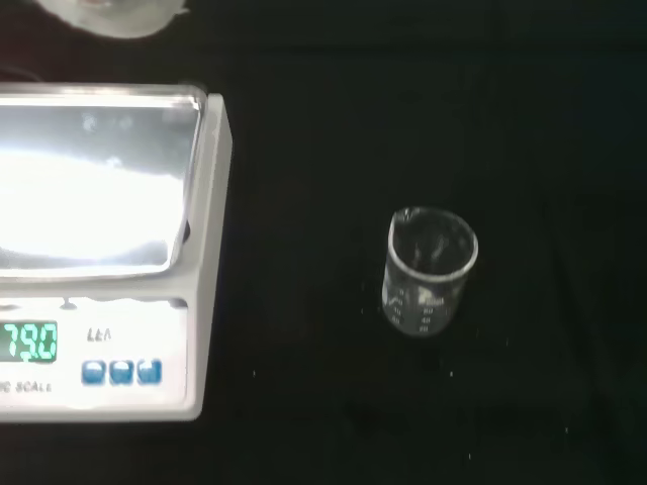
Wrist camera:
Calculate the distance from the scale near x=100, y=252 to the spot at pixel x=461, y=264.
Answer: 21.4 centimetres.
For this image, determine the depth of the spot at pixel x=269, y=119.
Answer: 52.4 centimetres.
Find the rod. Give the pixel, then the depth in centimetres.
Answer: Rod not visible.
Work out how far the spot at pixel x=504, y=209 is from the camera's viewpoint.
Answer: 47.1 centimetres.
